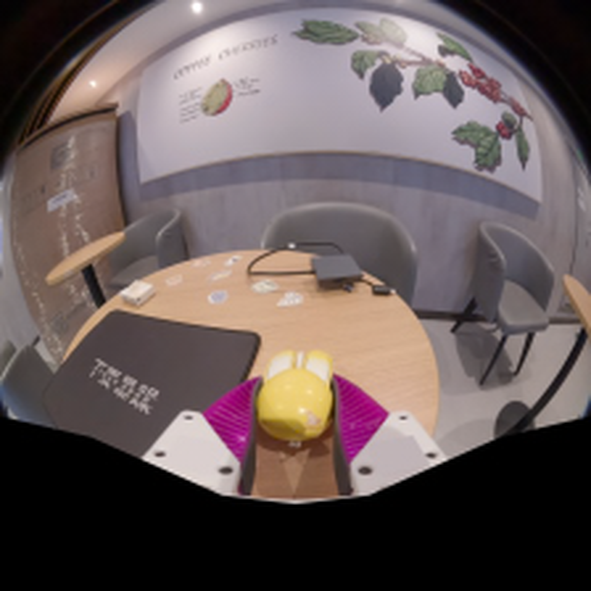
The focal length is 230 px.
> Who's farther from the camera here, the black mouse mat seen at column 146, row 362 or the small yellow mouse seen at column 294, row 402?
The black mouse mat
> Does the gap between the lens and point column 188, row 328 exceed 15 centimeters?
Yes
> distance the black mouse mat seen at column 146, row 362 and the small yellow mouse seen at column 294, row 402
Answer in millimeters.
207 millimeters
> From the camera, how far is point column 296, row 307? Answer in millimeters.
322 millimeters
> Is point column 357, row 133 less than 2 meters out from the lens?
Yes
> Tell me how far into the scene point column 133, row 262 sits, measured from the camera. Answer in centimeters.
150.4 centimeters
